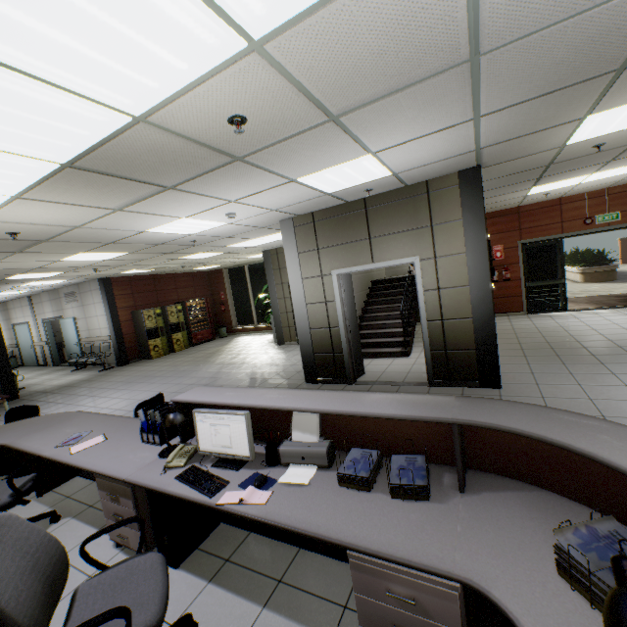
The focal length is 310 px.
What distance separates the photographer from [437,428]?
1.96 meters

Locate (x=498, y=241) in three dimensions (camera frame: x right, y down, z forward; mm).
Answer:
(5739, -2238, 9742)

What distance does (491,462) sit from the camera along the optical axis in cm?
183

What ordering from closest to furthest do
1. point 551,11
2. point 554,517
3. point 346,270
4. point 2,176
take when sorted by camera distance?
point 554,517
point 551,11
point 2,176
point 346,270

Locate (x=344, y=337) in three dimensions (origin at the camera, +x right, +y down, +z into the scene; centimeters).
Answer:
(57, 45, 581)

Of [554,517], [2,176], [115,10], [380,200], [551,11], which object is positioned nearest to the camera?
[115,10]

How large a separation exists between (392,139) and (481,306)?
113 inches

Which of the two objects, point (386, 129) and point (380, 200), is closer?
point (386, 129)

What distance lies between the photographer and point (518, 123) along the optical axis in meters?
3.18

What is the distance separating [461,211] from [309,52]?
363cm

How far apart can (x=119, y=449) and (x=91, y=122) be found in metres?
2.68

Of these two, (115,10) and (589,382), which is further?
(589,382)

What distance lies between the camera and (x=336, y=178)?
404cm

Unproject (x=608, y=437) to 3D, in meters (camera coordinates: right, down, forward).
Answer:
(1.25, 0.53, 1.33)

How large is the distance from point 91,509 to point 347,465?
3143 mm

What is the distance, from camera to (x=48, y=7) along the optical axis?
1262 millimetres

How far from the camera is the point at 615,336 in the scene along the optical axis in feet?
20.9

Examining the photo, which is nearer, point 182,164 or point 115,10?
point 115,10

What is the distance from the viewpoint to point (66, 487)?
3.87 m

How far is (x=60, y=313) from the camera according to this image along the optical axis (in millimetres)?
13125

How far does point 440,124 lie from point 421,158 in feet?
2.81

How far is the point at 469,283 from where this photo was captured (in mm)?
4723

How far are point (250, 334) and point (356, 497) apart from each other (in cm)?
1313
